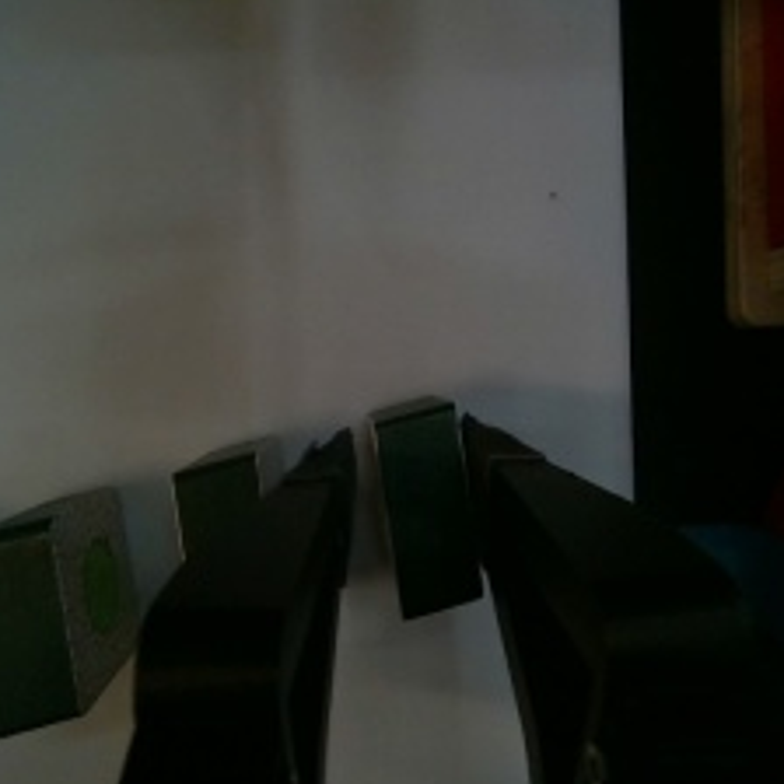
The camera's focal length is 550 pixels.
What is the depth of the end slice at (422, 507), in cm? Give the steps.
Physical span ≈ 1.9 cm
Opposite edges: (385, 513), (468, 501)
Span in pixels = √((468 − 385)² + (513 − 501)²) = 84 px
Distance = focal length × physical span / span in pixels = 550 × 1.9 / 84 = 12.4 cm
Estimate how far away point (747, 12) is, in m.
0.155
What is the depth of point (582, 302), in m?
0.167
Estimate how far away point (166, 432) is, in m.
0.163
